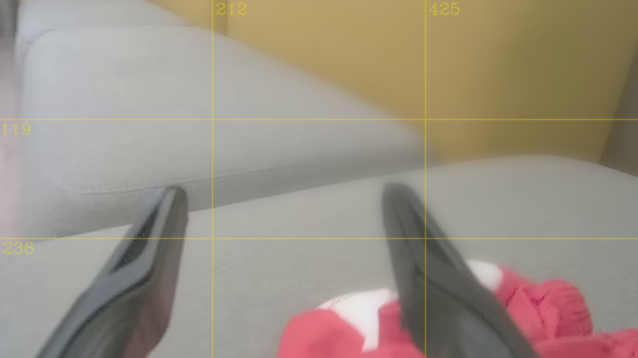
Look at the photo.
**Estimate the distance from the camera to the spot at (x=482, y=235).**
411 mm.

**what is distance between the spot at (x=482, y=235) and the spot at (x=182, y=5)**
1812 mm.

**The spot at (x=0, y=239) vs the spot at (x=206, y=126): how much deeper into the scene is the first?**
356 mm.

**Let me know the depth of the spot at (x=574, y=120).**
813 mm.

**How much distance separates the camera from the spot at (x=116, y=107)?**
716 mm.

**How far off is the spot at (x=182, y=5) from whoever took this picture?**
1929 mm.

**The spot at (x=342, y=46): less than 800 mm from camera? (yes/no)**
No.

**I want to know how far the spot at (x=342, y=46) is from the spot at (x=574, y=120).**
453 mm.

